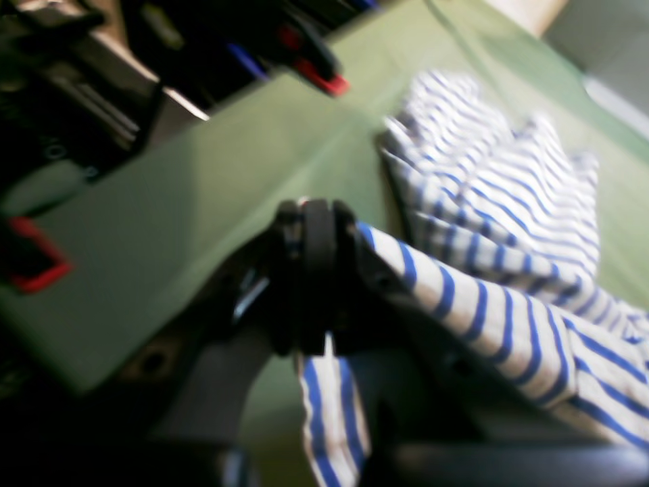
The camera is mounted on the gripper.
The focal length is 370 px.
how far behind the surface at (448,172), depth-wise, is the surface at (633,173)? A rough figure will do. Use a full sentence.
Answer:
The distance from the camera to the surface at (633,173) exceeds that to the surface at (448,172) by 10 centimeters.
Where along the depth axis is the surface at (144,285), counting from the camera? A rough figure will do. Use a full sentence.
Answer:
Measured from the camera, the surface at (144,285) is 26 centimeters away.
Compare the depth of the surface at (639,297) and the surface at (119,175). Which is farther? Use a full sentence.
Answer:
When the surface at (639,297) and the surface at (119,175) are compared by camera distance, the farther is the surface at (639,297).
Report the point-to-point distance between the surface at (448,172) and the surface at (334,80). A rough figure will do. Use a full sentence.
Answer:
distance from the surface at (448,172) to the surface at (334,80) is roughly 17 centimeters
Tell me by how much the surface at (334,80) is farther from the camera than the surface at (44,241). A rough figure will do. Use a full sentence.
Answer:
Measured from the camera, the surface at (334,80) sits behind the surface at (44,241) by 19 centimeters.
